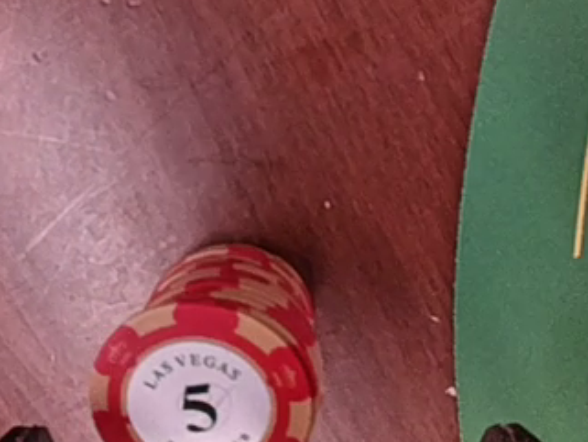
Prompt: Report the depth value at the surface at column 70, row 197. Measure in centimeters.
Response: Approximately 16.0 centimeters.

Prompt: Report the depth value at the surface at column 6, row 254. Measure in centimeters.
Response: Approximately 16.2 centimeters.

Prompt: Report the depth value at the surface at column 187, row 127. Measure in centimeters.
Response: Approximately 15.8 centimeters.

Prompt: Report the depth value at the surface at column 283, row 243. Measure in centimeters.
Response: Approximately 16.4 centimeters.

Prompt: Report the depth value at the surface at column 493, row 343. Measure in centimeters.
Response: Approximately 16.8 centimeters.

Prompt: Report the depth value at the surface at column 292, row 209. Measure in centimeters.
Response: Approximately 16.2 centimeters.

